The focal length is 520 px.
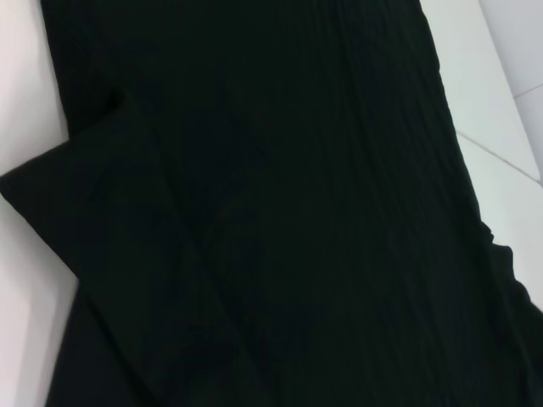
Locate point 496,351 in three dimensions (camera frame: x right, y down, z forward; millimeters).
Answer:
(212, 134, 480)

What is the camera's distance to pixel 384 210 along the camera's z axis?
0.425 metres

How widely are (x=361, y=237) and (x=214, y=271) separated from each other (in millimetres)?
154

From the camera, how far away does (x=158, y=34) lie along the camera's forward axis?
303 mm

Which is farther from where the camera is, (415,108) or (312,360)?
(415,108)

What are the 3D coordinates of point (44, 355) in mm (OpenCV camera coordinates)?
(-83, 56, 196)

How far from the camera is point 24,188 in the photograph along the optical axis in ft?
0.671

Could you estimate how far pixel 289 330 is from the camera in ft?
0.959

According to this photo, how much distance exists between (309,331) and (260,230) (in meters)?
0.066

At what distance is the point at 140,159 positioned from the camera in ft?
0.828

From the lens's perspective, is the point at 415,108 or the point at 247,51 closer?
the point at 247,51

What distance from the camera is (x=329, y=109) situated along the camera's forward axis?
418mm

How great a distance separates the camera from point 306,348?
29.7 centimetres

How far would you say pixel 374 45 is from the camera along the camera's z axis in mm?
532

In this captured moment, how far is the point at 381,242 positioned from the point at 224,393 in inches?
8.07

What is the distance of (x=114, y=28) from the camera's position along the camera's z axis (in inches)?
10.99

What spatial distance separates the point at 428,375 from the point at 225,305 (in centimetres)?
19.9

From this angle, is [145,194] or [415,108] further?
[415,108]

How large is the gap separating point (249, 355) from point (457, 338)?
0.248 metres

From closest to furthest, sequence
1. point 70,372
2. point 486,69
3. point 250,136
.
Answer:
point 70,372 → point 250,136 → point 486,69

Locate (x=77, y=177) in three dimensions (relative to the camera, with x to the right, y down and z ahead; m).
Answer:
(-0.080, -0.012, 0.221)

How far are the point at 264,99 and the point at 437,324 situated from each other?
0.228 m

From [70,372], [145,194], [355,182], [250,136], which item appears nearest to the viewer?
[70,372]
